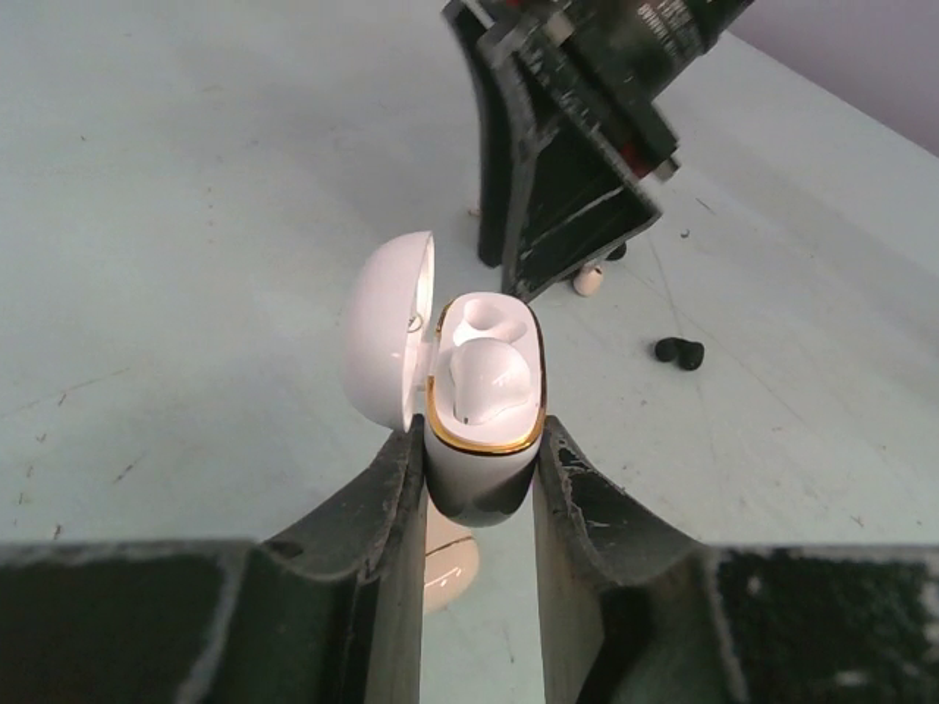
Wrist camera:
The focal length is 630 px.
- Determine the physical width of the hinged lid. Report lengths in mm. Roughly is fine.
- 14 millimetres.
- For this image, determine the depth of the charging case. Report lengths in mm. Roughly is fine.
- 115 millimetres.
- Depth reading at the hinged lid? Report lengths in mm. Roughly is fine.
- 114 millimetres.
